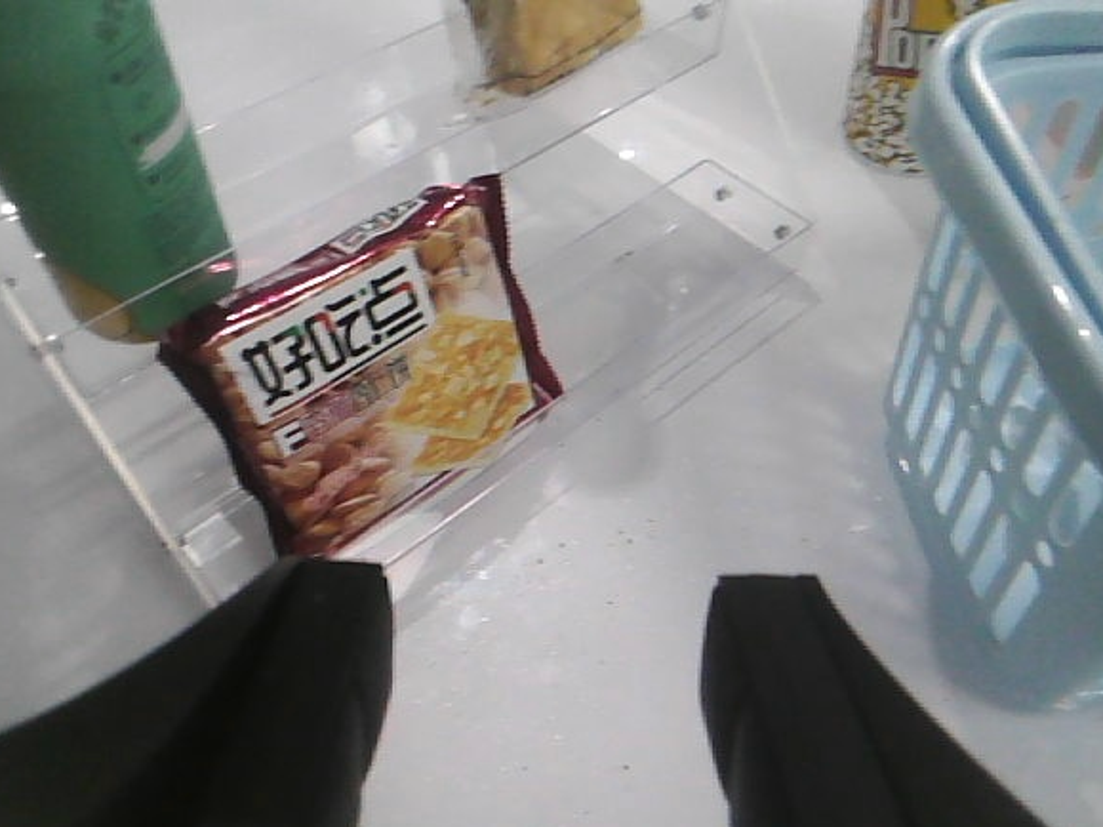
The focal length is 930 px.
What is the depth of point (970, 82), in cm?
30.3
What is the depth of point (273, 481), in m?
0.36
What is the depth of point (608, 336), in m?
0.50
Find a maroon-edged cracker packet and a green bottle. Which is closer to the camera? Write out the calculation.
Maroon-edged cracker packet: at (370, 372), depth: about 36.2 cm
Green bottle: at (65, 86), depth: about 27.9 cm
Compare the depths: 27.9 < 36.2
Closer to the camera: green bottle
